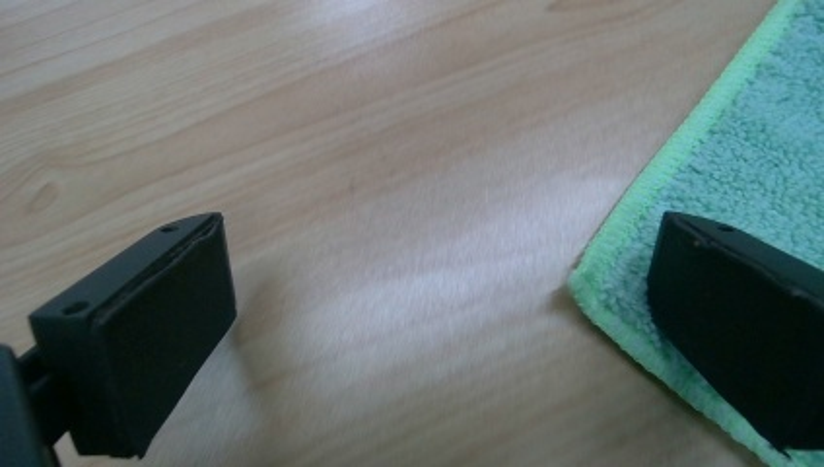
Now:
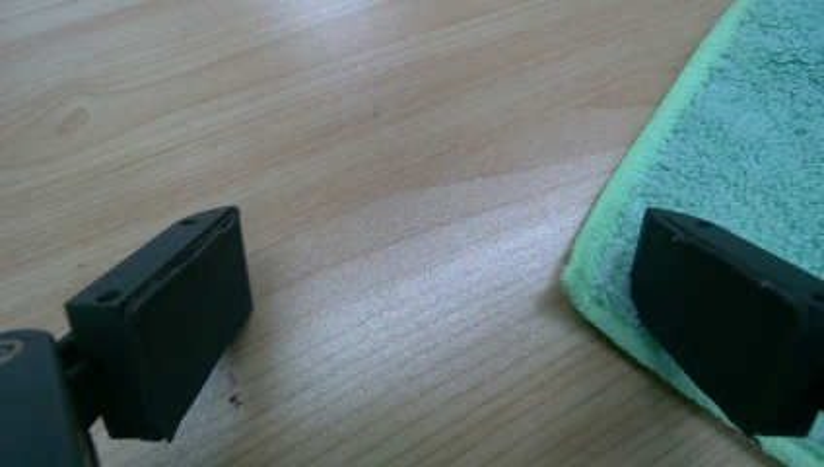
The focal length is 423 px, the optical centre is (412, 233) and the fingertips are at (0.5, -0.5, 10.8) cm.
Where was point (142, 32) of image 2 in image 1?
[115, 93]
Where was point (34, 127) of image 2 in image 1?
[3, 205]
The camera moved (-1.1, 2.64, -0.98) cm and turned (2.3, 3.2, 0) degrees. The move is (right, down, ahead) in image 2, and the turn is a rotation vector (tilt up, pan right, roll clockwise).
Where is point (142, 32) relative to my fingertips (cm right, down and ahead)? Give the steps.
Same point in image 1: (115, 93)
Lens distortion: small
Without the rotation = (115, 93) rotated by (-2.3, -3.2, 0) degrees = (82, 106)
Shift in y = 106 - 32 = 74 px
Pixels from centre = 106 - 233 = -127 px
Depth = (focal length * move down - pixels from centre * move ahead) / shift = (423 * 2.64 - (-127) * (-0.98)) / 74 = (1116.72 - 124.46) / 74 = 992.26 / 74 = 13.4 cm
Right of the camera = (x - centre x) * depth / focal length = (142 - 412) * 13.4 / 423 = -8.6 cm
Down from the camera = (y - centre y) * depth / focal length = (32 - 233) * 13.4 / 423 = -6.4 cm
From the fingertips = (right, down, depth) - fingertips = (-8.6, -6.4, 13.4) - (0.5, -0.5, 10.8) = (-9.1, -5.9, 2.6) cm
Between the fingers? no
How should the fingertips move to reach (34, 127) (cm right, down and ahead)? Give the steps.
Same point in image 1: (3, 205)
Lens distortion: small
Without the rotation = (3, 205) rotated by (-2.3, -3.2, 0) degrees = (-44, 221)
Shift in y = 221 - 127 = 94 px
Pixels from centre = 221 - 233 = -12 px
Depth = (focal length * move down - pixels from centre * move ahead) / shift = (423 * 2.64 - (-12) * (-0.98)) / 94 = (1116.72 - 11.76) / 94 = 1104.96 / 94 = 11.8 cm
Right of the camera: about -10.7 cm
Down from the camera: about -3.0 cm
From the fingertips = (right, down, depth) - fingertips = (-10.7, -3.0, 11.8) - (0.5, -0.5, 10.8) = (-11.2, -2.5, 1.0) cm
Between the fingers? no
